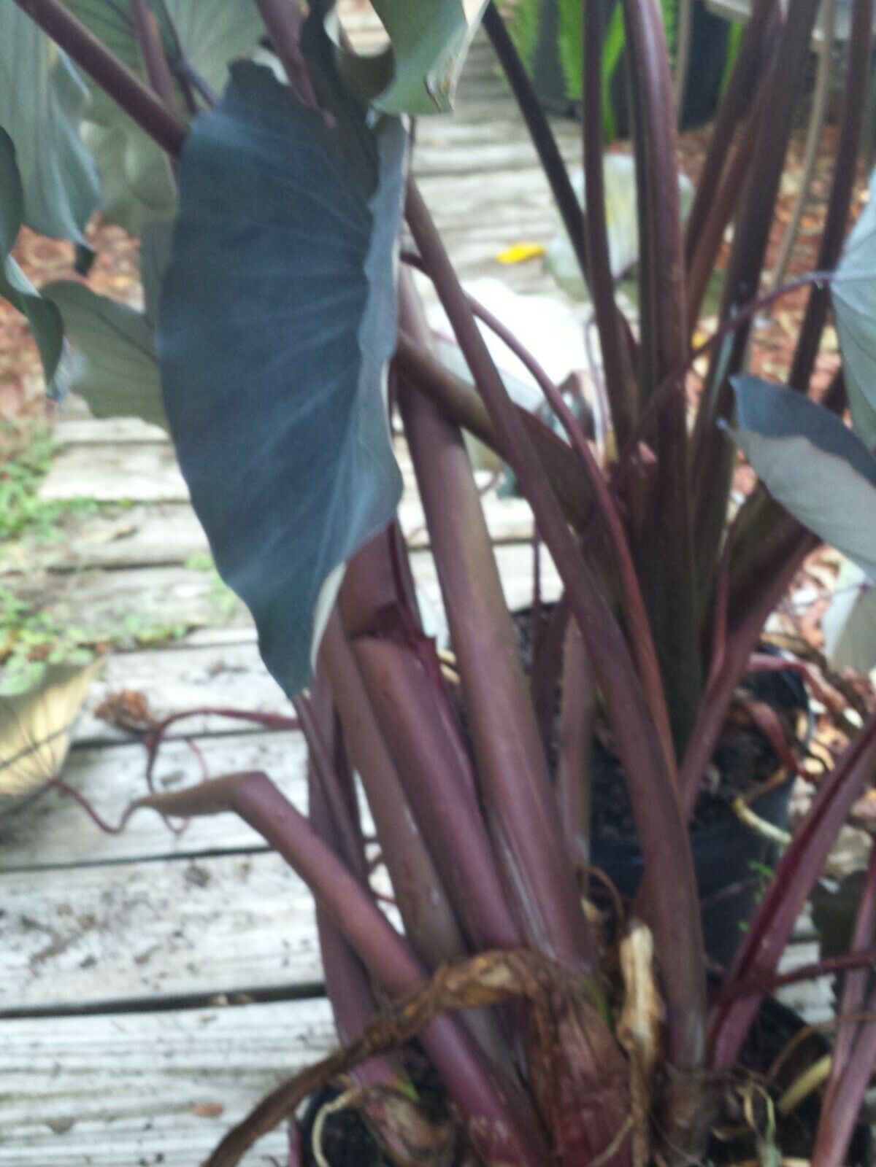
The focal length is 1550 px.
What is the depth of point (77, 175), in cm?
114.5
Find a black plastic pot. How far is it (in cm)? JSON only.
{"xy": [721, 845], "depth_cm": 136.6}
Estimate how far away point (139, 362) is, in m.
1.306
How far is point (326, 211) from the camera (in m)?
0.936
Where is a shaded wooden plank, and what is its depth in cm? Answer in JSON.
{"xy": [207, 604], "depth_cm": 210.5}
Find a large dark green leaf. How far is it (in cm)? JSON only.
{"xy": [284, 348], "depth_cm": 92.8}
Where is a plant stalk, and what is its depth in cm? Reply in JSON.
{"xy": [617, 694], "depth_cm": 107.6}
